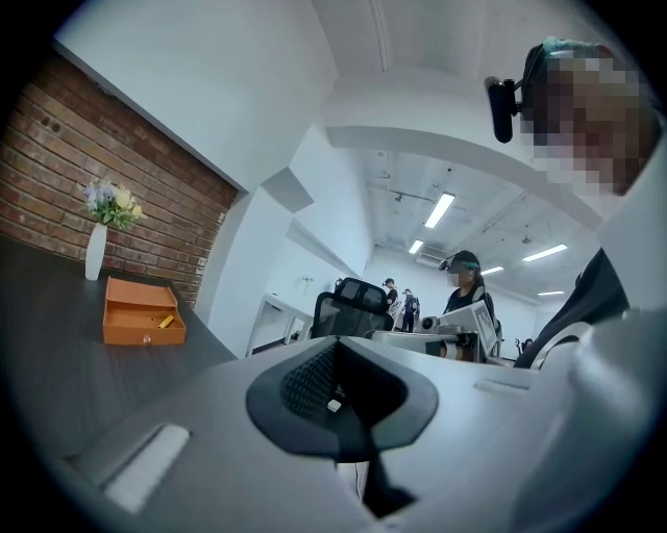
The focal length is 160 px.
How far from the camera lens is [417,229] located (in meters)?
3.94

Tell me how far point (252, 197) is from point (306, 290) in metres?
1.69

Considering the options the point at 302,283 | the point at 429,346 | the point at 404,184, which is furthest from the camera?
the point at 404,184

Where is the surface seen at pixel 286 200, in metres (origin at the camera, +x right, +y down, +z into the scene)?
(-0.357, -0.453, 1.053)

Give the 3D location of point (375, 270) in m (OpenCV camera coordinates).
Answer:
(1.244, 0.205, 4.866)

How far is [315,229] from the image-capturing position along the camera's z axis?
5.538 feet

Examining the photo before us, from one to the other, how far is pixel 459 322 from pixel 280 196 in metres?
1.12

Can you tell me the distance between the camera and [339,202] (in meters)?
2.05

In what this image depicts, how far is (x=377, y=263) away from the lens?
4902mm

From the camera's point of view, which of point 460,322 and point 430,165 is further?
point 430,165

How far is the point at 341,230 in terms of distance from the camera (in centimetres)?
239.4

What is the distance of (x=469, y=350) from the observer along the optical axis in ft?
0.45

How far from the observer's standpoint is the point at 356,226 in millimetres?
3077

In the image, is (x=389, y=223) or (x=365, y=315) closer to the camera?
(x=365, y=315)

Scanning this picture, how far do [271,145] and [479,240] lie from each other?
16.239 ft

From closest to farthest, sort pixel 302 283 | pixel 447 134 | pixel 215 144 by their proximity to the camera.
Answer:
pixel 215 144 → pixel 447 134 → pixel 302 283

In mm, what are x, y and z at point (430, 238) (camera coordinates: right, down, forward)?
(2768, -725, 4177)

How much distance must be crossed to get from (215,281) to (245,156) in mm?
746

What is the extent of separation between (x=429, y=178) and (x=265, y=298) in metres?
3.05

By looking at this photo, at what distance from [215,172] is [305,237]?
1.21 meters

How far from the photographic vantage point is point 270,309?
163.7 cm

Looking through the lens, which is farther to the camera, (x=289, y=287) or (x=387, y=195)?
(x=387, y=195)

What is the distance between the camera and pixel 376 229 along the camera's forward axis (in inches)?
184.04
